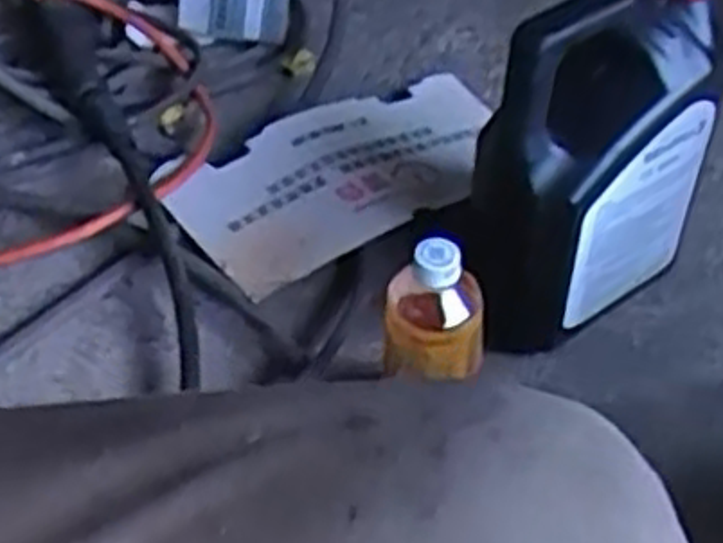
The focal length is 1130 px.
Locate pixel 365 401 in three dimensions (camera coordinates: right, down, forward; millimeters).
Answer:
(1, 38, 324)

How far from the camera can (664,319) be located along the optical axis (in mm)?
1008

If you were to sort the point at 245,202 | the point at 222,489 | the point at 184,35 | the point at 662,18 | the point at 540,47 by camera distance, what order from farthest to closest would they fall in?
the point at 184,35
the point at 245,202
the point at 662,18
the point at 540,47
the point at 222,489

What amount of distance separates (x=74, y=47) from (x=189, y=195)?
23.6 cm

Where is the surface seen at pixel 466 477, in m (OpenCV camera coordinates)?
(0.028, 0.055, 0.297)

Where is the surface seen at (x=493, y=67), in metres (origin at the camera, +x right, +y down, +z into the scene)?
(0.151, -0.231, 1.299)

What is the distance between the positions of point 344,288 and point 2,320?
0.30 meters

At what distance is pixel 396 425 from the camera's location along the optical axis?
0.31m

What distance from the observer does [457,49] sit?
1333mm

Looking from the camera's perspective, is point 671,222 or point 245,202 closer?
point 671,222

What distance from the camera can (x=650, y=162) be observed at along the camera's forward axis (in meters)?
0.84

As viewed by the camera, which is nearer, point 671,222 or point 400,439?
point 400,439

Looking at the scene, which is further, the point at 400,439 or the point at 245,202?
the point at 245,202

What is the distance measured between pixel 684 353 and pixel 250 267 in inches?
15.52

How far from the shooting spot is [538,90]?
2.566 feet

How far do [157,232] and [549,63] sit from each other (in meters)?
0.41

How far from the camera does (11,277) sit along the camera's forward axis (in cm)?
100.1

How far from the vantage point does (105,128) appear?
108.9 cm

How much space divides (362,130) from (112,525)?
2.882ft

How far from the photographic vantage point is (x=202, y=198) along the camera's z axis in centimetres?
107.0

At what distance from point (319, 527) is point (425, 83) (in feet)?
3.28

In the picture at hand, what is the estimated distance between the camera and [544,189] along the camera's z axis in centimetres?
83.7

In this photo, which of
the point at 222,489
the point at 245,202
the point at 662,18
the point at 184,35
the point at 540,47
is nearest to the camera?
the point at 222,489
